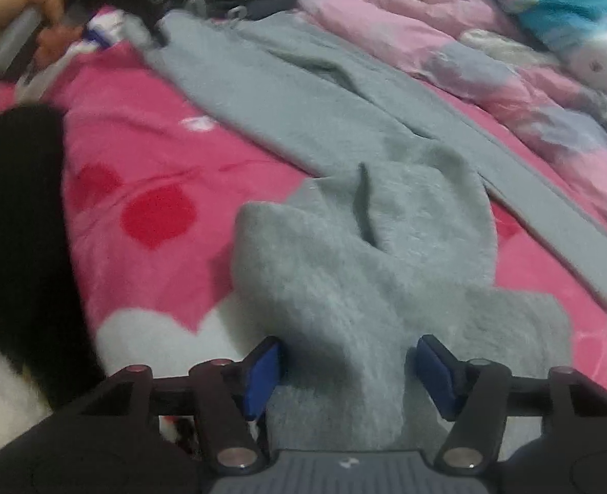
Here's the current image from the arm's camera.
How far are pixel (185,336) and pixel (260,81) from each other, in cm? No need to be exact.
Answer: 30cm.
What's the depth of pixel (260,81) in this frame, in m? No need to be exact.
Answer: 0.38m.
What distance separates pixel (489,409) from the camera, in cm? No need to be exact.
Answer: 7cm.
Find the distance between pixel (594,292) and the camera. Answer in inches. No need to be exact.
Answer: 11in.
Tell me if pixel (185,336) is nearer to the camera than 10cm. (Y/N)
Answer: N.
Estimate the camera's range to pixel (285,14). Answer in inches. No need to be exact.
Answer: 25in.
